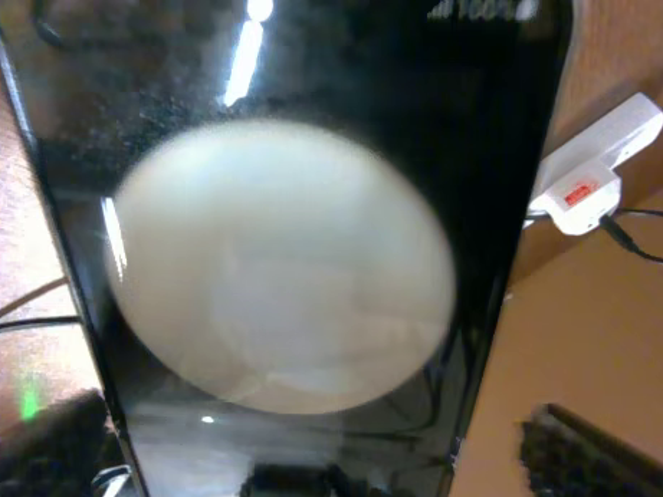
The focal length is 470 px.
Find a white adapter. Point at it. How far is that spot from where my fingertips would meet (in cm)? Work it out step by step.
Where the fingertips would meet: pixel (319, 424), depth ≈ 9.5 cm
White adapter: pixel (577, 184), depth ≈ 34.2 cm
Forward = object depth - fingertip depth = 34.2 - 9.5 = 24.7 cm
Right of the fingertips ≈ 18.7 cm
Down from the fingertips ≈ -8.9 cm
Total distance = √(forward² + right² + down²) = √(24.7² + 18.7² + (-8.9)²) = 32.2 cm
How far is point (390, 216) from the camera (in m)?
0.069
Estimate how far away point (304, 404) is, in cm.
8.8
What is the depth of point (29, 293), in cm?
21.5
